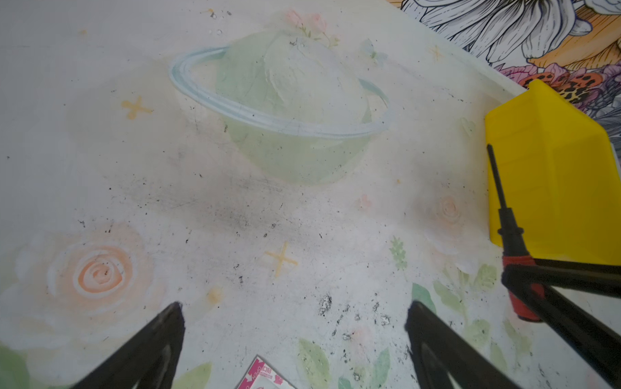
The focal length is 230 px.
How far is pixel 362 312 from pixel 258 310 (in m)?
0.105

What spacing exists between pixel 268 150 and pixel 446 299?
10.32 inches

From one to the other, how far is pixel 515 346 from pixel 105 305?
440 millimetres

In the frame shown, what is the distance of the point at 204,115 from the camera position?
0.220 metres

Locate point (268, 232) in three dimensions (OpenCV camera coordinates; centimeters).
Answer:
(-4.1, 3.3, 21.8)

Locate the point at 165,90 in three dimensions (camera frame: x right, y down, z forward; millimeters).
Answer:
(-141, -94, 210)

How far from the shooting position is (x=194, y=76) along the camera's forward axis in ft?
0.740

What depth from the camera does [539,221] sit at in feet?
0.949

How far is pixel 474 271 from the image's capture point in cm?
31.1

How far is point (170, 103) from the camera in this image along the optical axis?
0.688 feet

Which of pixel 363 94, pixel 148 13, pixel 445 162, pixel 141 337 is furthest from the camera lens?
pixel 445 162

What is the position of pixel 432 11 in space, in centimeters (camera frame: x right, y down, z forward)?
(22.2, -31.2, 42.1)

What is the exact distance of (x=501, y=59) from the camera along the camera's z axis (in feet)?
1.589

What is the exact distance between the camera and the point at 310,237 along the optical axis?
0.233 metres

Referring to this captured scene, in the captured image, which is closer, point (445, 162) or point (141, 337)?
point (141, 337)

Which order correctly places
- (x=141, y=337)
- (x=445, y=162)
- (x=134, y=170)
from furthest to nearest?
(x=445, y=162) > (x=134, y=170) > (x=141, y=337)

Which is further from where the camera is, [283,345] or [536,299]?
[283,345]

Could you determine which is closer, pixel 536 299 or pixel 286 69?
pixel 536 299

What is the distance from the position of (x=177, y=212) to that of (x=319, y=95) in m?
0.203

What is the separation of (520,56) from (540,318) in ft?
1.722

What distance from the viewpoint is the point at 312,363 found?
8.09 inches

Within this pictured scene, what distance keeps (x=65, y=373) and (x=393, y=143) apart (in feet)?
1.192

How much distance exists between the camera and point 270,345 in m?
0.195
